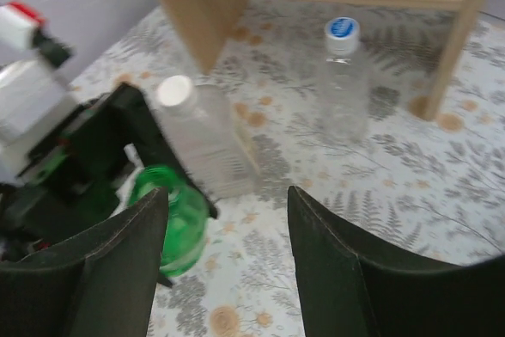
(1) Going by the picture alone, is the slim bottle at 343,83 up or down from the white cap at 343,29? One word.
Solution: down
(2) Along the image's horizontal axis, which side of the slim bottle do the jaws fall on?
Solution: left
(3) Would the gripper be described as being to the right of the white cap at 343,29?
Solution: No
